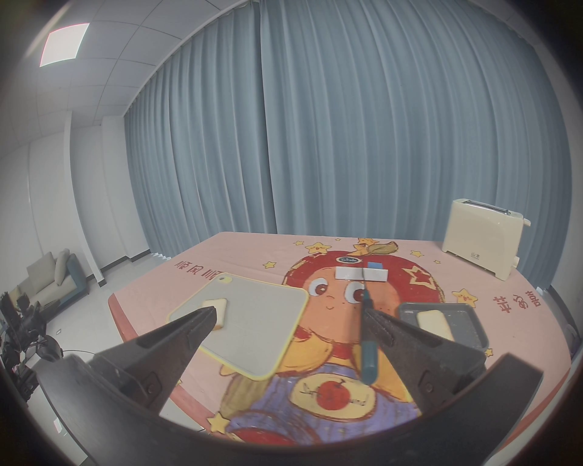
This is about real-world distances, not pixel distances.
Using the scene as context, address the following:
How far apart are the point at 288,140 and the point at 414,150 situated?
794 mm

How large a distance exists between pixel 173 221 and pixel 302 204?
5.728 feet

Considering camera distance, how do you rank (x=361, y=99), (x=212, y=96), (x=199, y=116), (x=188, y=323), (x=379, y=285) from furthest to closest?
(x=199, y=116) > (x=212, y=96) > (x=361, y=99) > (x=379, y=285) > (x=188, y=323)

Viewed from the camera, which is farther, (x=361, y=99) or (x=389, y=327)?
(x=361, y=99)

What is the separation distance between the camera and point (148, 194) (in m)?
1.875

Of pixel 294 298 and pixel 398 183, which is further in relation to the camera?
pixel 398 183

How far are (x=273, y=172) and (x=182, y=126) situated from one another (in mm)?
1234

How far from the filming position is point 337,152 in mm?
882

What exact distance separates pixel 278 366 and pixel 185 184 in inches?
72.65

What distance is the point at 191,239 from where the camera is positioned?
1.731 m

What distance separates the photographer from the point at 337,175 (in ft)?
3.068

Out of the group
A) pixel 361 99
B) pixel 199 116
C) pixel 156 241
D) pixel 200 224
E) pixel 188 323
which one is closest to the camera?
pixel 188 323

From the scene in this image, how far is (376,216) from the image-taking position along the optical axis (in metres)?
0.927

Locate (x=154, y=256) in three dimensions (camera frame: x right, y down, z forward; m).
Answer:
(-2.571, 0.433, 2.405)

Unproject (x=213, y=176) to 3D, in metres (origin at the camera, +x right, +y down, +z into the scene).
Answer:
(-0.702, -0.521, 1.312)

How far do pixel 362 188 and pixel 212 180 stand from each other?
4.114 ft

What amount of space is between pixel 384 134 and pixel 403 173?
10.02 inches

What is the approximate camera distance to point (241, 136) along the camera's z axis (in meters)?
1.059

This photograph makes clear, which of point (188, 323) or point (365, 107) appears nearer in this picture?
point (188, 323)

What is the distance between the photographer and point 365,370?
0.124 meters

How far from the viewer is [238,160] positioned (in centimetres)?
112.5

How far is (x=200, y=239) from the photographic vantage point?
1654mm

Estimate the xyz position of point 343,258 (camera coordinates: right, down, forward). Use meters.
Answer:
(0.146, 0.071, 0.422)
